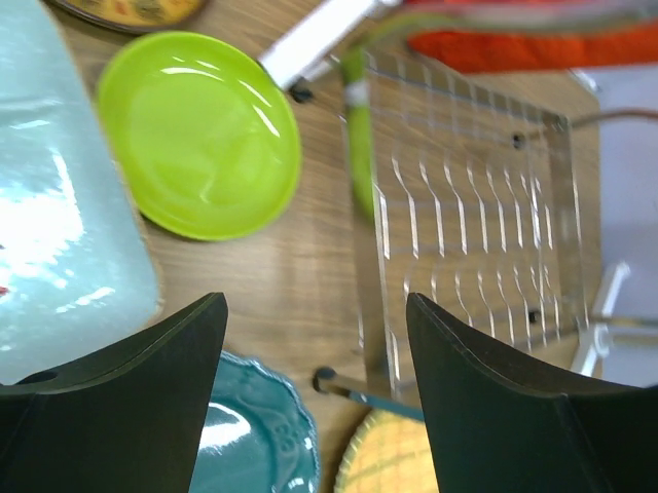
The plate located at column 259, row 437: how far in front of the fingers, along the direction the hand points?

0.7 cm.

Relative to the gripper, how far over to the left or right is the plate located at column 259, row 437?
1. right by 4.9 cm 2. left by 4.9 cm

2

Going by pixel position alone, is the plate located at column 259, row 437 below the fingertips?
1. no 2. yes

2

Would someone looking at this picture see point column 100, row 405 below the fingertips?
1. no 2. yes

2

